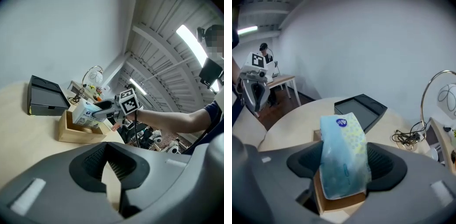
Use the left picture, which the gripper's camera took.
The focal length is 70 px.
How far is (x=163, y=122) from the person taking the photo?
24.4 cm

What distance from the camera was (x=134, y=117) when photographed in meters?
0.290

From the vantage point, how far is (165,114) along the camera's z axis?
0.248 meters

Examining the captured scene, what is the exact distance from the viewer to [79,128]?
280mm

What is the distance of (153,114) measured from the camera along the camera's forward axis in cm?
26.9

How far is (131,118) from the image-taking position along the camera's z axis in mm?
301

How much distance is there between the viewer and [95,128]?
299mm

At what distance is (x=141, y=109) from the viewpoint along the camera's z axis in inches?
11.26

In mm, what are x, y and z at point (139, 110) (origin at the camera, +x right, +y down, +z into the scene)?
(123, -7, 285)

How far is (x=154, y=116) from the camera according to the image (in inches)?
10.40
